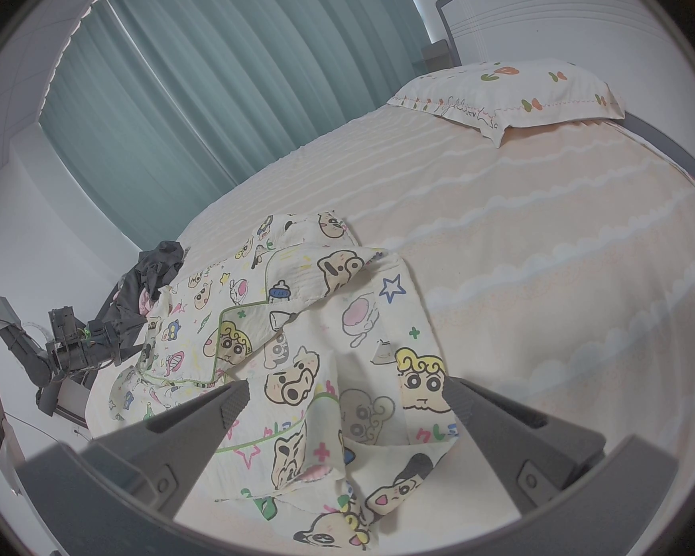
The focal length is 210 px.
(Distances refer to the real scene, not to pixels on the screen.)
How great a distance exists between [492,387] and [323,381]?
4.02 inches

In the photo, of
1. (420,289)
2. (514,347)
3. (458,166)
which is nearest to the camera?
(514,347)

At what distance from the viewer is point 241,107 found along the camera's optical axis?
1017mm

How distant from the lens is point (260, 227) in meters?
0.330

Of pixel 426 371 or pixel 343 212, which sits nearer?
pixel 426 371

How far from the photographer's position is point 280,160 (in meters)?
1.002

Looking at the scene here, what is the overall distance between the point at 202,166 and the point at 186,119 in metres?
0.387

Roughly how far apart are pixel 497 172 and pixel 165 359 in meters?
0.562

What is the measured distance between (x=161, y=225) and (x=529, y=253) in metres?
2.523

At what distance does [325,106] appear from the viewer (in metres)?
1.081

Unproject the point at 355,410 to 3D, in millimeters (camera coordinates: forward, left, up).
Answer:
(127, -6, -91)

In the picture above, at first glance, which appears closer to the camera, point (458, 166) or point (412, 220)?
point (412, 220)

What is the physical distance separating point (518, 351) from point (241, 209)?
0.761m

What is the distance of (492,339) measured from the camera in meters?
0.115

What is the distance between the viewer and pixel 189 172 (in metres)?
1.273

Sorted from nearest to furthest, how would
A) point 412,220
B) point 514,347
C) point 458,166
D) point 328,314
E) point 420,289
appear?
point 514,347
point 420,289
point 328,314
point 412,220
point 458,166

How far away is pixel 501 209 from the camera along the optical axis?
0.171 m

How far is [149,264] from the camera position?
54.7cm

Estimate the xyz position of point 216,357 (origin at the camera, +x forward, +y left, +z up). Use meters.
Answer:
(0.173, 0.128, -0.078)

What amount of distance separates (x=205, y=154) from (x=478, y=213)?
1788mm

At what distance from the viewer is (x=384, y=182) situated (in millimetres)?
301

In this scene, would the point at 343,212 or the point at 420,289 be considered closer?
the point at 420,289

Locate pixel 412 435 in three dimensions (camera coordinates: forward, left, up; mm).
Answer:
(98, -38, -90)
